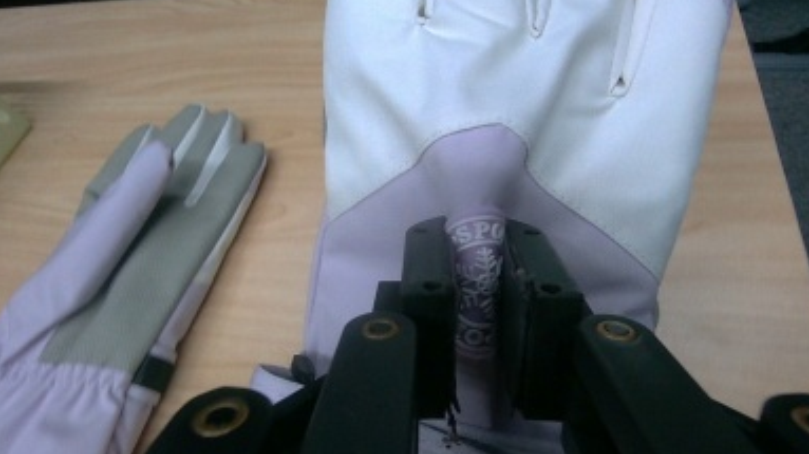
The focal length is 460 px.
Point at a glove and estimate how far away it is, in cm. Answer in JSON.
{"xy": [77, 355], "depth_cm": 21.8}
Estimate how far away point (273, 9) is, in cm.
41.0
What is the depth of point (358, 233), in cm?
13.6
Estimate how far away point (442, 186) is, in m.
0.11
